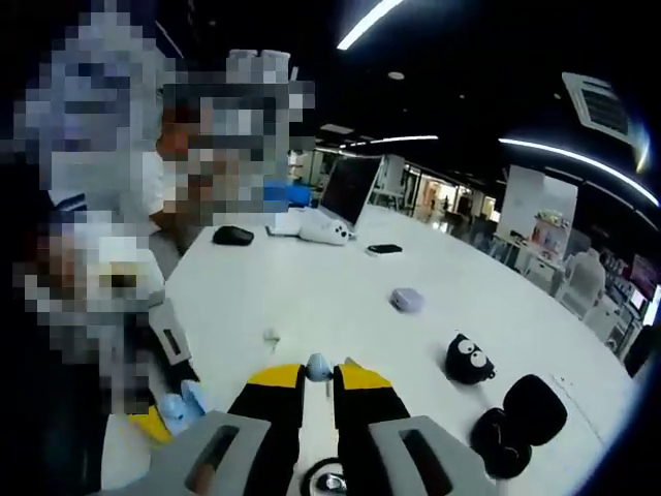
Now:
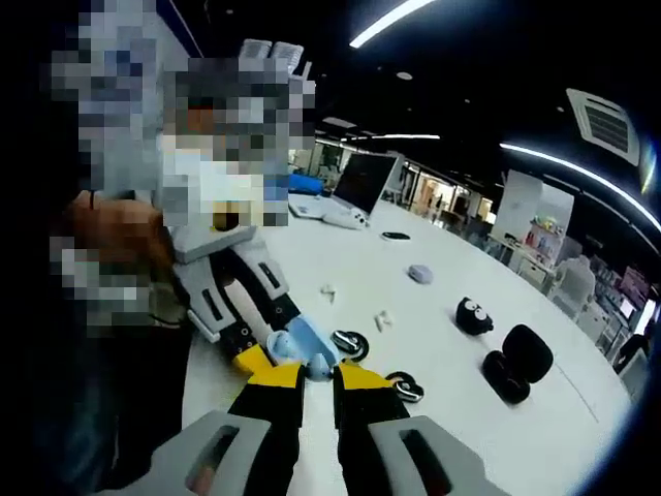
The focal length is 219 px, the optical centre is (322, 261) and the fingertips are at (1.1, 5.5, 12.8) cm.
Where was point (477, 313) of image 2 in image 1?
[474, 358]
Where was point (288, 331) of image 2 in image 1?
[182, 396]
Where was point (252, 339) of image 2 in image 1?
[153, 403]
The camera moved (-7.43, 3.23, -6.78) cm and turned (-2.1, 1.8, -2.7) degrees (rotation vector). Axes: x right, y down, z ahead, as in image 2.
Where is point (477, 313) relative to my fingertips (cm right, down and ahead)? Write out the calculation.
In image 1: (474, 358)
Lens distortion: too large to triangulate
Depth ≈ 26.6 cm
Right of the camera ≈ 23.7 cm
Down from the camera ≈ 8.0 cm
Offset = (right, down, depth) - fingertips = (23.7, 8.0, 26.6) - (1.1, 5.5, 12.8) = (22.6, 2.5, 13.8) cm
Would the fingertips close on that exact spot? no
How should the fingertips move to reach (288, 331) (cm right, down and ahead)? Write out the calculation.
In image 1: (182, 396)
Lens distortion: too large to triangulate
Depth ≈ 15.9 cm
Right of the camera ≈ -2.6 cm
Down from the camera ≈ 5.3 cm
Offset = (right, down, depth) - fingertips = (-2.6, 5.3, 15.9) - (1.1, 5.5, 12.8) = (-3.7, -0.2, 3.1) cm
Would the fingertips close on that exact spot? no
